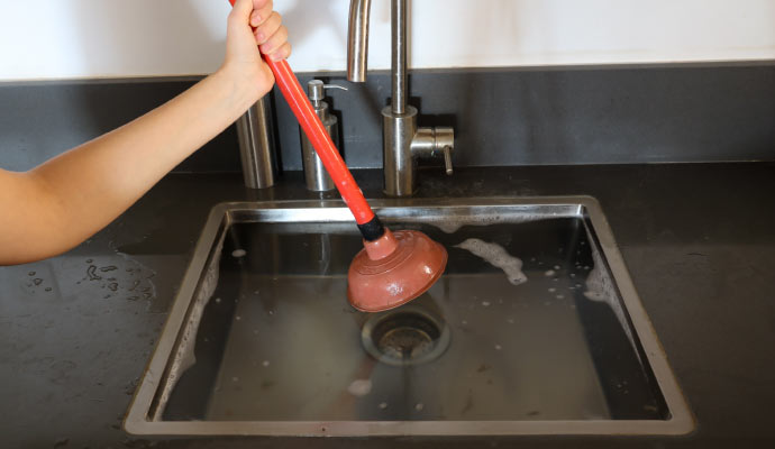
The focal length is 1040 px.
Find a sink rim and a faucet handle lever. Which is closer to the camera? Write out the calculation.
Sink rim: pixel (411, 429), depth ≈ 119.5 cm
Faucet handle lever: pixel (435, 145), depth ≈ 151.3 cm
Compare the depths: 119.5 < 151.3
Closer: sink rim
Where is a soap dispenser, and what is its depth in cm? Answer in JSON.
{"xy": [307, 148], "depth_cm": 155.0}
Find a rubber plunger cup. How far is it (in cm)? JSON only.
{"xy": [394, 271], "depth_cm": 139.7}
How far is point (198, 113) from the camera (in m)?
1.266
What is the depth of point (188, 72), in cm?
157.7
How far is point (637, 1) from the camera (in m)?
1.517
